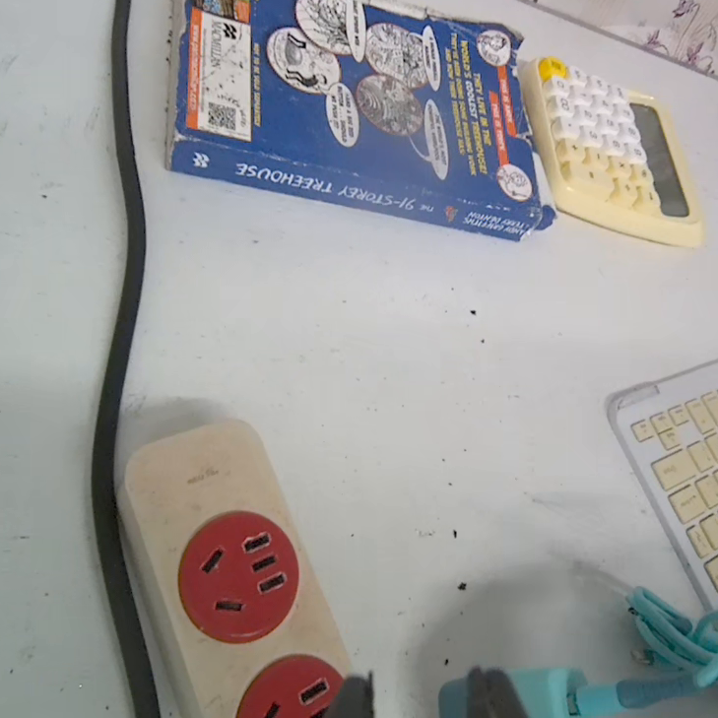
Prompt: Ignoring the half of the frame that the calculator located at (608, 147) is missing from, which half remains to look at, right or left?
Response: right

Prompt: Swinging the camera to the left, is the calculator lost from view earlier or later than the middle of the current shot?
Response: earlier

